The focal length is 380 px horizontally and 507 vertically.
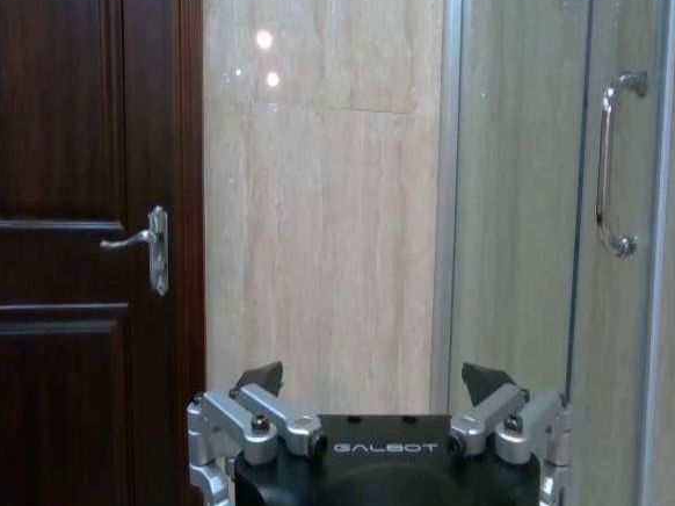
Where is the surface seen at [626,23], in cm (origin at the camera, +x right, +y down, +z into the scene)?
(36.3, -21.5, 44.5)

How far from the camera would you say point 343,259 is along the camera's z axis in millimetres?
879

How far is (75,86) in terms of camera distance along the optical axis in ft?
2.815

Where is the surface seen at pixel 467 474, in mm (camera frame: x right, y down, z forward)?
(46, 58, 129)

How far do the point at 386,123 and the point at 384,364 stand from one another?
1.433ft

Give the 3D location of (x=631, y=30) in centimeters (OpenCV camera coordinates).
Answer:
(36.7, -20.7, 44.2)

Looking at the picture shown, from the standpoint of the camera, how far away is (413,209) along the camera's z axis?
898 millimetres

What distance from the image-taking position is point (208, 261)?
0.827 m

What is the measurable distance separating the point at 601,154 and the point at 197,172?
0.711 m

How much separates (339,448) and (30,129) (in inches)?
40.09

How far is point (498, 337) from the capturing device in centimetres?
70.6

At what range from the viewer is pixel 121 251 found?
2.943 feet

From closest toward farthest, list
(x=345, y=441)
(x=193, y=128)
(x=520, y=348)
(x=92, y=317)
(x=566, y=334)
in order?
(x=345, y=441)
(x=566, y=334)
(x=520, y=348)
(x=193, y=128)
(x=92, y=317)

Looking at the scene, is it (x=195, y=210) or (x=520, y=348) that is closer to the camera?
(x=520, y=348)

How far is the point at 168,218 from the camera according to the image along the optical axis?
902 mm

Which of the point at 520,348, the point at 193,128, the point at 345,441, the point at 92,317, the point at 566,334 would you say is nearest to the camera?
the point at 345,441

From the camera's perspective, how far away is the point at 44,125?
0.855 metres

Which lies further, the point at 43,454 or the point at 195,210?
the point at 43,454

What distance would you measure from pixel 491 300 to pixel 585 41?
1.244 ft

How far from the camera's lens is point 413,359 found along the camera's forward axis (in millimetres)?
933

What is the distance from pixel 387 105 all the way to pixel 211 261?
1.570 feet

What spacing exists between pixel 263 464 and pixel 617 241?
0.509 m

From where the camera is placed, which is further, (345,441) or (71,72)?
(71,72)
